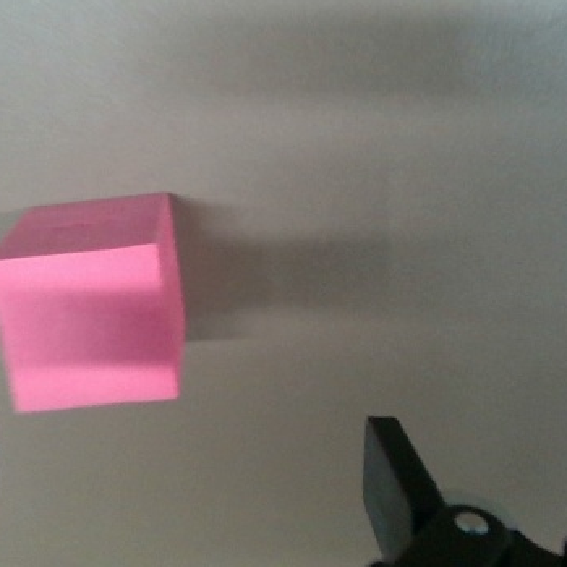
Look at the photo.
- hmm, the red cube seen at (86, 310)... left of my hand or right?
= left
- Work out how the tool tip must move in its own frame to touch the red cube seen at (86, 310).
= Left 1.4 inches, up 0.9 inches and forward 2.2 inches.
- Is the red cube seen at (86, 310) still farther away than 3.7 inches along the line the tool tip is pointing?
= Nope.
